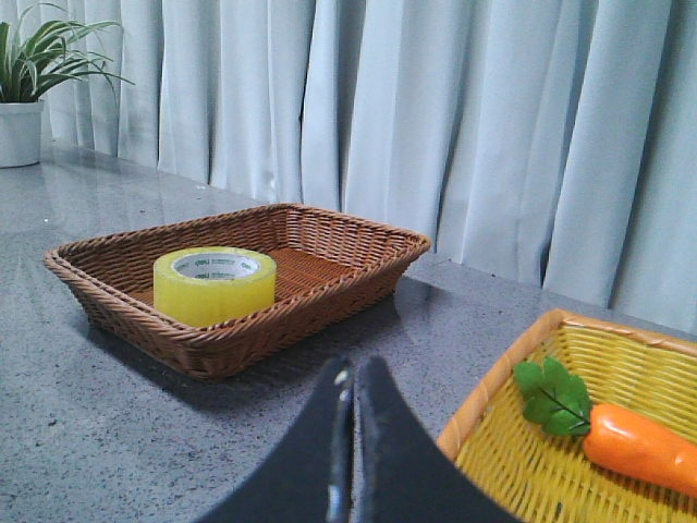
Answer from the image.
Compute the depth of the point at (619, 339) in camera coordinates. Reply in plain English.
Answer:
From where the picture was taken, the point at (619, 339) is about 42.2 centimeters away.
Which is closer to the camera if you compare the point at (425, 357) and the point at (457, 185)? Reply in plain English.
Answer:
Depth-wise, of the point at (425, 357) and the point at (457, 185), the nearer is the point at (425, 357).
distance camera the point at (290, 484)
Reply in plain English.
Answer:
The point at (290, 484) lies at roughly 6.9 centimeters from the camera.
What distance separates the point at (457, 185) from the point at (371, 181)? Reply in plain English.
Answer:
The direct distance between the point at (457, 185) and the point at (371, 181) works out to 13.8 centimeters.
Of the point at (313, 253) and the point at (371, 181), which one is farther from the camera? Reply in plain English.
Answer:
In this photo, of the point at (371, 181) and the point at (313, 253), the more distant one is the point at (371, 181).
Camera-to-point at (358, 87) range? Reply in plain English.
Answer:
The depth of the point at (358, 87) is 79.1 centimeters.
